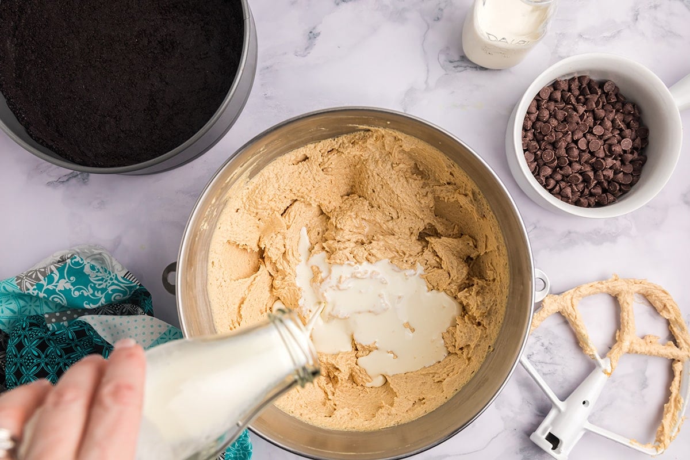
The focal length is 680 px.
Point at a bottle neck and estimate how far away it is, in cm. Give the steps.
Position in the image: (296, 345)
Opposite edges: (280, 309), (313, 380)
Apparent span = √((313 − 280)² + (380 − 309)²) = 78 px
True span ≈ 3.8 cm
Depth = focal length × true span / apparent span = 680 × 3.8 / 78 = 33.1 cm
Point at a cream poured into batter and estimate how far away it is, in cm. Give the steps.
Position in the image: (375, 312)
Opposite edges: (296, 273), (445, 347)
Apparent span = √((445 − 296)² + (347 − 273)²) = 166 px
True span ≈ 12.2 cm
Depth = focal length × true span / apparent span = 680 × 12.2 / 166 = 50.0 cm
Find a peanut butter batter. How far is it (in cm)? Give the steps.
Position in the image: (365, 227)
Opposite edges: (257, 173), (483, 358)
Apparent span = √((483 − 257)² + (358 − 173)²) = 292 px
True span ≈ 21.0 cm
Depth = focal length × true span / apparent span = 680 × 21.0 / 292 = 48.9 cm
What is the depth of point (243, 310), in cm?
48.4
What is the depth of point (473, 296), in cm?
48.7
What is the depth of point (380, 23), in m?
0.517
